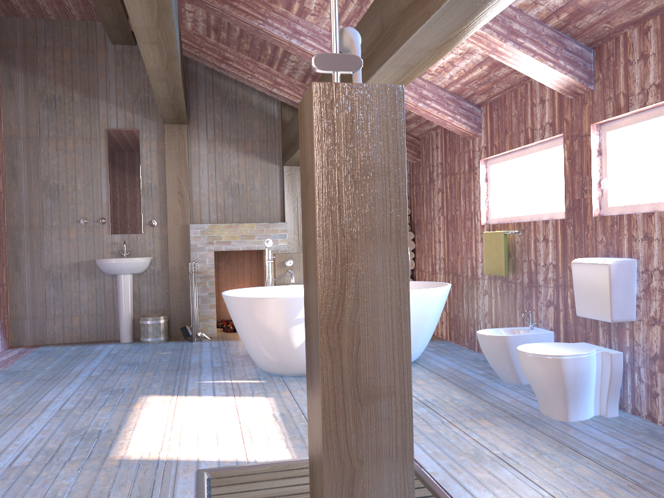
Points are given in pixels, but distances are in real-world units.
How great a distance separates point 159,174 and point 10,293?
2.09 meters

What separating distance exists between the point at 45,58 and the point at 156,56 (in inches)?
116

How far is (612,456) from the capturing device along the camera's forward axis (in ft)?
8.91

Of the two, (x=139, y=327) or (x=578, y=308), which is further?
(x=139, y=327)

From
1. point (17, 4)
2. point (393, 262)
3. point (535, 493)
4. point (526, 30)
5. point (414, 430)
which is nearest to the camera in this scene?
point (393, 262)

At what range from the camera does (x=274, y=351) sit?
4.40 meters

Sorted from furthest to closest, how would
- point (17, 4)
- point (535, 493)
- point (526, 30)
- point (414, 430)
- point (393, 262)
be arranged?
point (17, 4) → point (526, 30) → point (414, 430) → point (535, 493) → point (393, 262)

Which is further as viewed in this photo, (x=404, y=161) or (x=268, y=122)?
(x=268, y=122)

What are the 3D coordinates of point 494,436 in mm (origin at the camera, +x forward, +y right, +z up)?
(3044, 860, -990)

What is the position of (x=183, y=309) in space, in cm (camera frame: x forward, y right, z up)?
(666, -172, -70)

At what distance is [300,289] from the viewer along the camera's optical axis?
5435 mm

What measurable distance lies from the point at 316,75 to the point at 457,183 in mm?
1835

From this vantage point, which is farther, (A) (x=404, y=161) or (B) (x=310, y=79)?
(B) (x=310, y=79)

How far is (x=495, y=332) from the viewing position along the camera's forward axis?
14.0 ft

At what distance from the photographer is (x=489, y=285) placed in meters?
5.04

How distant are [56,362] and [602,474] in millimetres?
4732

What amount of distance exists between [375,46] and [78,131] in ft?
14.9

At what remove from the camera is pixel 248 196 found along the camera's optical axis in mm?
6907

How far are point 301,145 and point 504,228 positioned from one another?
3378 mm

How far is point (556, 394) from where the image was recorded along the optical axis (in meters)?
3.22

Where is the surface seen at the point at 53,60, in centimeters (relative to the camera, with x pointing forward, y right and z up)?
(643, -311, 211)

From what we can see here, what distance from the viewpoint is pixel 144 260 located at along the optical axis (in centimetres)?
630

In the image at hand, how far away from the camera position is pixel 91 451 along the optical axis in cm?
298
